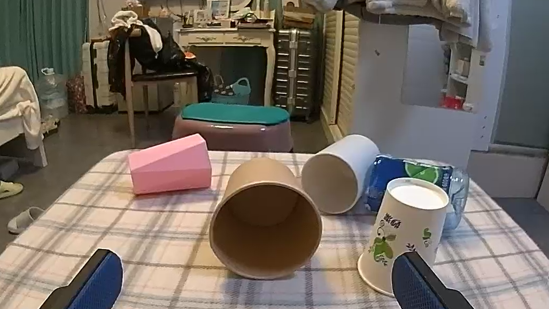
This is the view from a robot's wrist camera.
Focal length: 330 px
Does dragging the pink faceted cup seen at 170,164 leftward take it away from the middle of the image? yes
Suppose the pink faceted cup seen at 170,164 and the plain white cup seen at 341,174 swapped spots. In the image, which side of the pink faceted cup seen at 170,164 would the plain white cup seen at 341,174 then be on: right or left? left
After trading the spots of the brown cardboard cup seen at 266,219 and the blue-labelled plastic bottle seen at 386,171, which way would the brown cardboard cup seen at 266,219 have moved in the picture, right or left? right
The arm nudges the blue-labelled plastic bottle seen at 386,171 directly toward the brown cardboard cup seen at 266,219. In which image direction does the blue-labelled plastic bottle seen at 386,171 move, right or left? left
